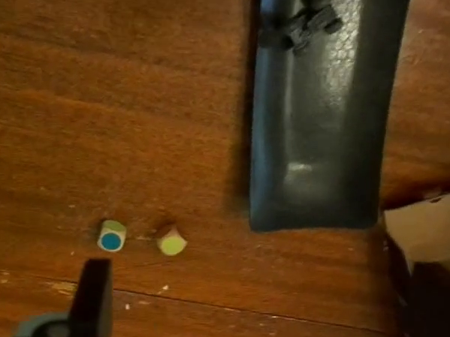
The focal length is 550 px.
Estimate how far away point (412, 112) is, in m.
0.423
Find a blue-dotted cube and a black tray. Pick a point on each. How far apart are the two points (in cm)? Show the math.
Blue-dotted cube: pixel (113, 236), depth ≈ 44.7 cm
Black tray: pixel (321, 129), depth ≈ 41.6 cm
Offset across the image ≈ 17.9 cm
Depth offset = 44.7 − 41.6 = 3.1 cm
Distance = √(offset across the image² + depth offset²) = √(17.9² + 3.1²) = 18.2 cm
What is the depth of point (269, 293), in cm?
49.9
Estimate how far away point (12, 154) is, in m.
0.429
